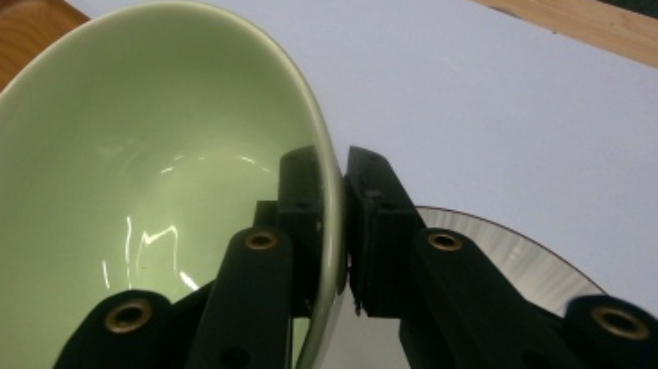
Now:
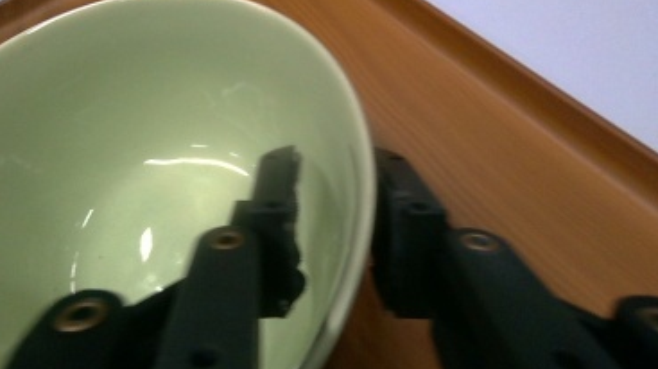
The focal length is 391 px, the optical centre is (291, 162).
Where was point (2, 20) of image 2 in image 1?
out of view
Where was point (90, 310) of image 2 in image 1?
on the gripper
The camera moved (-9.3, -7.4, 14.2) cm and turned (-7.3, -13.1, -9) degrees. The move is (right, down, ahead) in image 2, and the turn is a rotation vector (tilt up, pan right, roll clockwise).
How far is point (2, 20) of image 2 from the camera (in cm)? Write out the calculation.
Same point in image 1: out of view, so can't triangulate
Depth ≈ 22.2 cm
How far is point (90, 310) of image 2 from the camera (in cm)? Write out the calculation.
Same point in image 1: it moves with the camera, so can't triangulate
Depth ≈ 5.7 cm
